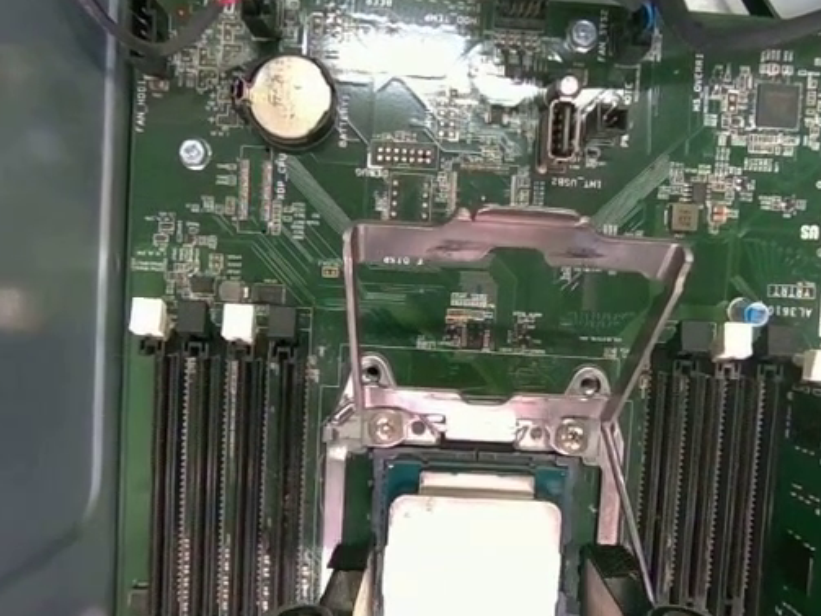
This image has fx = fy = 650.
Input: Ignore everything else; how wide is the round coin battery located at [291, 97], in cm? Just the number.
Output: 2.4
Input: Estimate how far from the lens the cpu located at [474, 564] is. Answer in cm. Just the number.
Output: 16.1
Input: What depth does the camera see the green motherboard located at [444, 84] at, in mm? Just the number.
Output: 162
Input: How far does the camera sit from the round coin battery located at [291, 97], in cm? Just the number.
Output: 15.5
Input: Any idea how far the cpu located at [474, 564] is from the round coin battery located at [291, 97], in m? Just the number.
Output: 0.123
